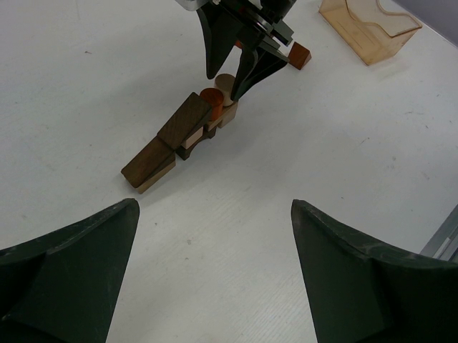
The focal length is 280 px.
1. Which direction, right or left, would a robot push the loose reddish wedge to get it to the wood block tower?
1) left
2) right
1
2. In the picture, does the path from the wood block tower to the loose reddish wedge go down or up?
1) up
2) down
1
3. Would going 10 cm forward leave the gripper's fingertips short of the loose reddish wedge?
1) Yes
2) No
1
